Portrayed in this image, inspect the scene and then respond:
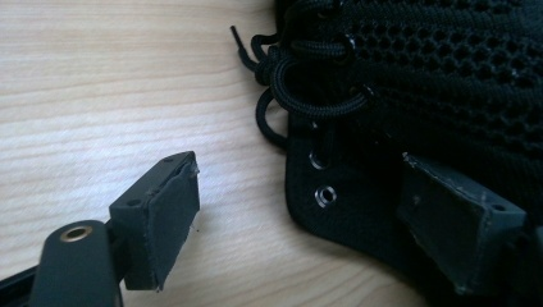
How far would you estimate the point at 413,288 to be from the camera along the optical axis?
99 mm

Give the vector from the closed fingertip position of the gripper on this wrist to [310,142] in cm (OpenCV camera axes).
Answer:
(0.7, -1.2, 0.2)

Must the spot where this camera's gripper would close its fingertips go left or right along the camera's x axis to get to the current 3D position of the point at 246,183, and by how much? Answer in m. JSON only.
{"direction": "left", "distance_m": 0.021}

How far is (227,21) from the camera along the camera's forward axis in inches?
6.91

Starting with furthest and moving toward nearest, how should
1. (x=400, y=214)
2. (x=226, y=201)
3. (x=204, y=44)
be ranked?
(x=204, y=44), (x=226, y=201), (x=400, y=214)

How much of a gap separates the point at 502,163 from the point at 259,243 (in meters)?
0.086

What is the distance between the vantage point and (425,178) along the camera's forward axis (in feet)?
0.266

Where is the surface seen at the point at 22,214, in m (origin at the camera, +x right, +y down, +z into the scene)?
(-0.098, 0.024, 0.108)

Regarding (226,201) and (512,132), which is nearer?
(512,132)

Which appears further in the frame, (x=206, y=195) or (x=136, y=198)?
(x=206, y=195)

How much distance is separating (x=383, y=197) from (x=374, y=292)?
0.040 meters

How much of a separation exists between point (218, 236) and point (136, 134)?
0.204 feet

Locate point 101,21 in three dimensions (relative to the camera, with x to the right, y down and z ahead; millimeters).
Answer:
(-100, -78, 162)

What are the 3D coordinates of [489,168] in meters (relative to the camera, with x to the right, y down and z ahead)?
(0.060, 0.004, 0.075)

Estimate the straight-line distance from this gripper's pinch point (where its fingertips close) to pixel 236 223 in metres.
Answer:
0.033

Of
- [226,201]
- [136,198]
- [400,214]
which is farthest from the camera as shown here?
[226,201]

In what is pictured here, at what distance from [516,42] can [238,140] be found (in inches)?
4.16

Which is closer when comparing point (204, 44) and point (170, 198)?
point (170, 198)

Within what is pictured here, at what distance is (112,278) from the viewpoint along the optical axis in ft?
0.162

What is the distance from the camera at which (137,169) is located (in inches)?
4.85

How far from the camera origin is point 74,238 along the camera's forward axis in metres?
0.061

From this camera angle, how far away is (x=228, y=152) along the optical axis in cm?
13.3

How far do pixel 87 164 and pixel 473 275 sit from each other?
0.465 feet

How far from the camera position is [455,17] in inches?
2.91

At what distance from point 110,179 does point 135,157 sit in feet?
0.044

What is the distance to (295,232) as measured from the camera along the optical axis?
0.120 m

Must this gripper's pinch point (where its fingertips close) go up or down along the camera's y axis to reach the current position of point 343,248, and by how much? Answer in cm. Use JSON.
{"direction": "down", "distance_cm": 2.9}
